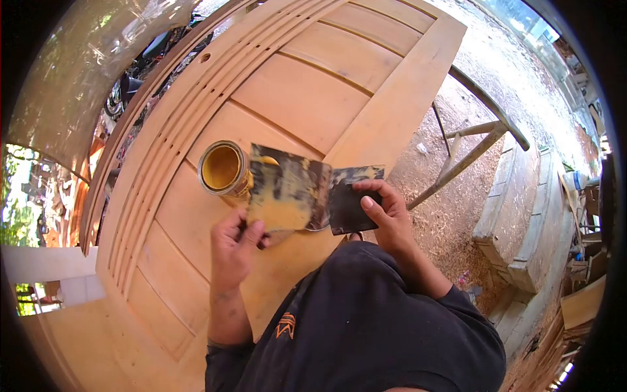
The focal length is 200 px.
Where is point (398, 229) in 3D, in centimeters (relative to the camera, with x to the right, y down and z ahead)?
(12.5, 3.5, 25.8)

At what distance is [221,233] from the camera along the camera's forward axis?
232 mm

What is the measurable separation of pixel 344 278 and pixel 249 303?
0.265 metres

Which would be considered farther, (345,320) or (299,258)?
(299,258)

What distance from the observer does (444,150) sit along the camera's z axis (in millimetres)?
1297

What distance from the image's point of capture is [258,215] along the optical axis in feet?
0.819

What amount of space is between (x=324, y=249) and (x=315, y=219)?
18.2cm

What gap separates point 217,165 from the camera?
1.328ft

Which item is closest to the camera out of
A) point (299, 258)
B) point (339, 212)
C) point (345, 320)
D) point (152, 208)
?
point (345, 320)

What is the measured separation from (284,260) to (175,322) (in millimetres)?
451

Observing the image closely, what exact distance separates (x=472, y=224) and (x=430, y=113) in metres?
0.959

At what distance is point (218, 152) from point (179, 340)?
62.2 centimetres

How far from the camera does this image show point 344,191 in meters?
0.289

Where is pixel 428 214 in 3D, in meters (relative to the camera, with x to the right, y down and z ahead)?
(0.866, 0.079, 1.258)

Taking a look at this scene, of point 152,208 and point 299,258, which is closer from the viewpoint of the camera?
point 299,258

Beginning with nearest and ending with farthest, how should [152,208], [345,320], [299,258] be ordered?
[345,320] → [299,258] → [152,208]

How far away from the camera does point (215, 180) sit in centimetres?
40.1

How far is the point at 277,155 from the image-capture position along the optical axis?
0.228 metres

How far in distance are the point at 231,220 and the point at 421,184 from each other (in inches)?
54.58

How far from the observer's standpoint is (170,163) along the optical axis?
0.494 meters

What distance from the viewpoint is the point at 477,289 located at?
115.2cm

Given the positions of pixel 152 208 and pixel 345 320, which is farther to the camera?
pixel 152 208

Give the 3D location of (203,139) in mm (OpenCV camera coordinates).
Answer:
(-294, -179, 488)
